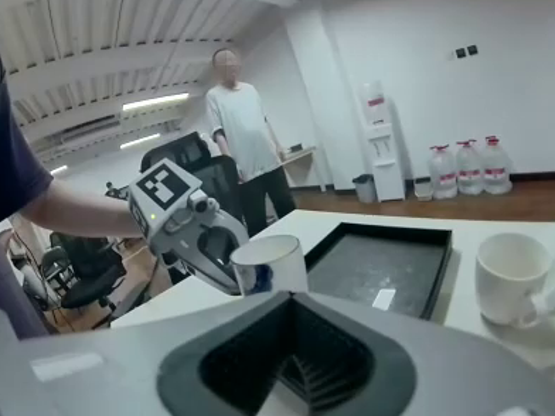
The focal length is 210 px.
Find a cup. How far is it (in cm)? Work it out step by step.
Location: (265, 263)
Edge pixels: (234, 267), (303, 262)
Size in pixels = sqrt((303 - 234)**2 + (267 - 262)**2) = 69 px
True size ~ 6.8 cm
Distance from the camera = focal length * true size / size in pixels = 210 * 6.8 / 69 = 20.7 cm
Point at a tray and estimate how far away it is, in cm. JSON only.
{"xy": [360, 261], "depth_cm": 35.3}
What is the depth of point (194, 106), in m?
5.155
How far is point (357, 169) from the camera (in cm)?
291.4
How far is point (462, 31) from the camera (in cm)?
155.2
